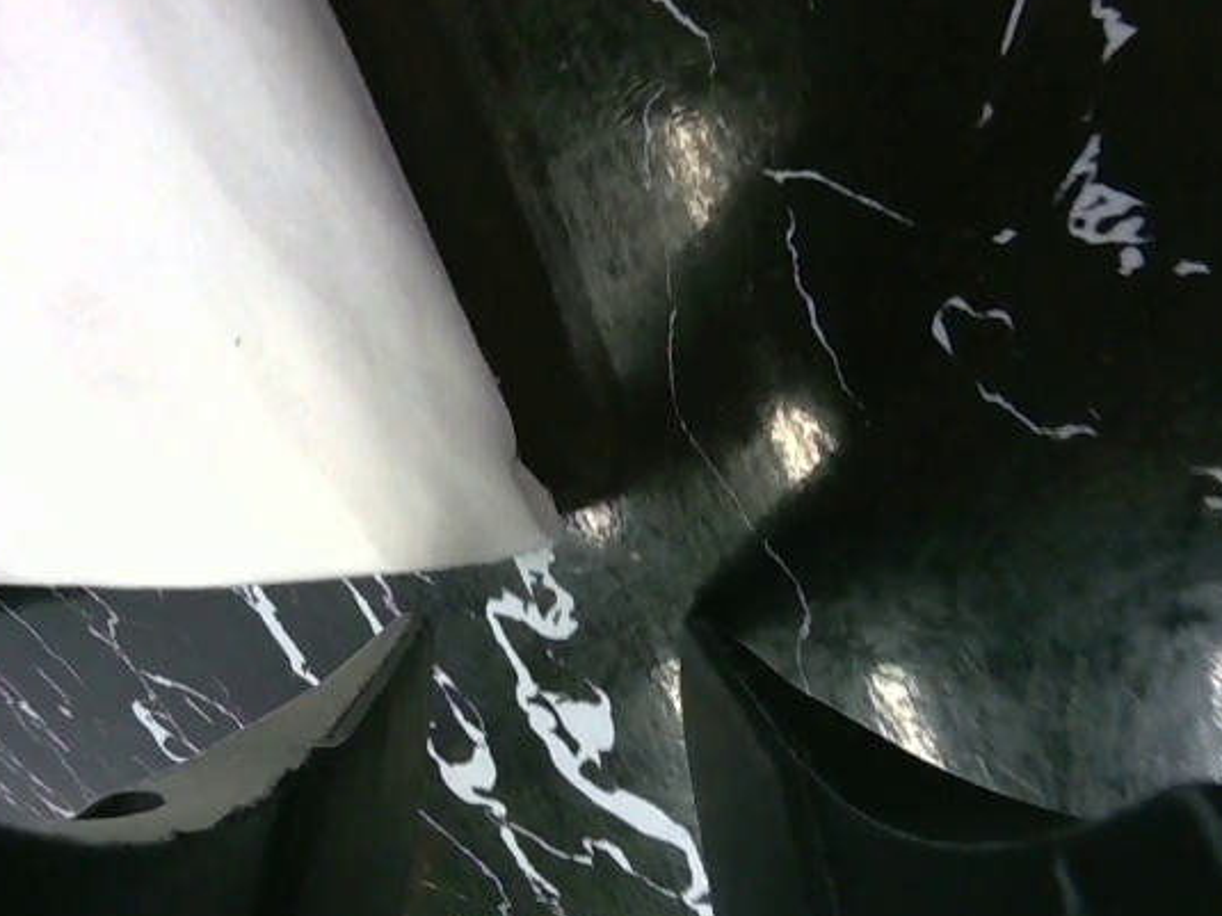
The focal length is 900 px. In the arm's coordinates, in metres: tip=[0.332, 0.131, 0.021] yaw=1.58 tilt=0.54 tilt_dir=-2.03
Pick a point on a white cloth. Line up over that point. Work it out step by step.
White cloth: pixel (147, 330)
Going straight down, the gripper lands at: (587, 594)
Error right in the image ≈ -0.065 m
Error up in the image ≈ 0.047 m
Image right, in the arm's axes = (cos(yaw), sin(yaw)) = (cos(1.58), sin(1.58)) = (-0.009, 1.000)
Image up, in the arm's axes = (-sin(yaw), cos(yaw)) = (-1.000, -0.009)
Move = error right · image right + error up · image up = -0.065 · (-0.009, 1.000) + 0.047 · (-1.000, -0.009) = (-0.046, -0.065) m
Target = tip + move = (0.332, 0.131) + (-0.046, -0.065) = (0.286, 0.066) m
Distance to move = √((-0.046)² + (-0.065)²) = 0.080 m
Lined up before the move (within 0.02 m)? 0.080 ≥ 0.02, so no
